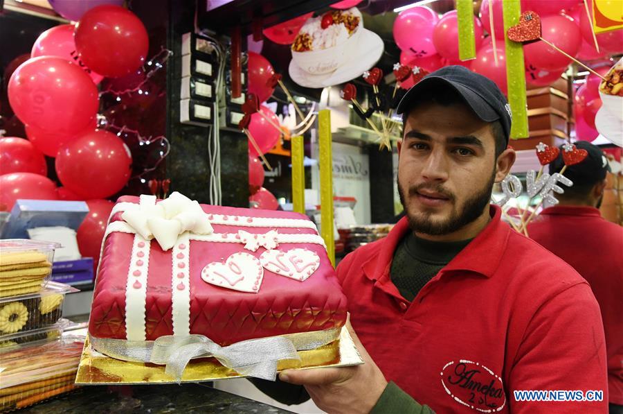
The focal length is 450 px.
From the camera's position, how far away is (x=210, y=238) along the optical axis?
3.55ft

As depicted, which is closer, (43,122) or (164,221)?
(164,221)

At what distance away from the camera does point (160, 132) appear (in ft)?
10.8

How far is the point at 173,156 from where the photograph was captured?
3.25 m

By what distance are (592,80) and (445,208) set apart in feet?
4.90

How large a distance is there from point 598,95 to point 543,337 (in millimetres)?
1592

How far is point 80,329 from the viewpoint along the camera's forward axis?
4.65 ft

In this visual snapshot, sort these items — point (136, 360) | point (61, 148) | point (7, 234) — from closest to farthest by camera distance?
point (136, 360), point (7, 234), point (61, 148)

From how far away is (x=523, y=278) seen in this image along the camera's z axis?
1081 mm

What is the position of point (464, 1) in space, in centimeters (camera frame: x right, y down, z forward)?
(73, -98, 216)

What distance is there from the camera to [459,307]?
3.71 feet

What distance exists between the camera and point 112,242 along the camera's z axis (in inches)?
39.3

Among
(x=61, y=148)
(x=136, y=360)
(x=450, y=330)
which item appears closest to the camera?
(x=136, y=360)

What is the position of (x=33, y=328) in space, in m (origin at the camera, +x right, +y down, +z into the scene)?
(-0.75, 0.33, 1.22)

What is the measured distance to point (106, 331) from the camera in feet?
2.99

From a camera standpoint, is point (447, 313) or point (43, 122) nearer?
point (447, 313)

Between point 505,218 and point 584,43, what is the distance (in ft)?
2.83

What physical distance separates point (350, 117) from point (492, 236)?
5.72ft

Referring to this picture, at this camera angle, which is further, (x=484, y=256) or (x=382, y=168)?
(x=382, y=168)

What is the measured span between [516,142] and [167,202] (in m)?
1.74

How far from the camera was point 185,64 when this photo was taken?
10.6ft

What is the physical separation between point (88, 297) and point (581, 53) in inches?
117

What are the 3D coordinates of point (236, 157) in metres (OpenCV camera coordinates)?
(-0.58, -0.38, 3.50)
